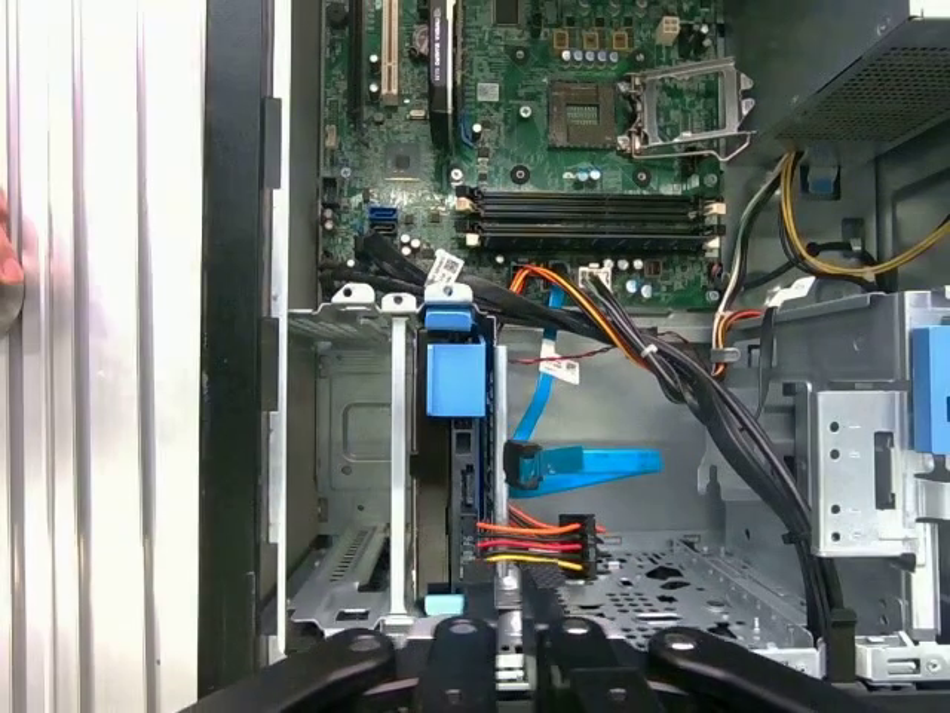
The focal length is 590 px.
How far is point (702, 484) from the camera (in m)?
0.313
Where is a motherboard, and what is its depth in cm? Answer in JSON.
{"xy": [566, 134], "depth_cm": 35.7}
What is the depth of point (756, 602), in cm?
26.2
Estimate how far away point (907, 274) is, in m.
0.345
